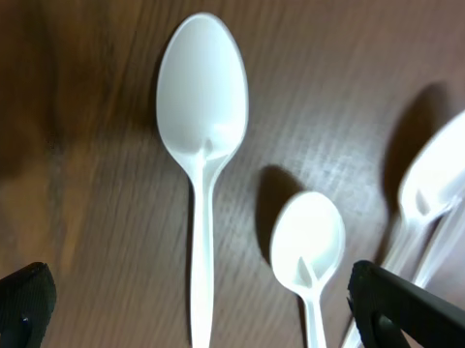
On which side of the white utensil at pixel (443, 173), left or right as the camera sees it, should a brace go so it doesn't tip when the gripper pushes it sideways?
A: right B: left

A: right

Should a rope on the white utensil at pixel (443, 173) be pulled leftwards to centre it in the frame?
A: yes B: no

A: yes

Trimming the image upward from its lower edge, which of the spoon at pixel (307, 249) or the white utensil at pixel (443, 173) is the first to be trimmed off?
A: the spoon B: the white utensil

A: the spoon

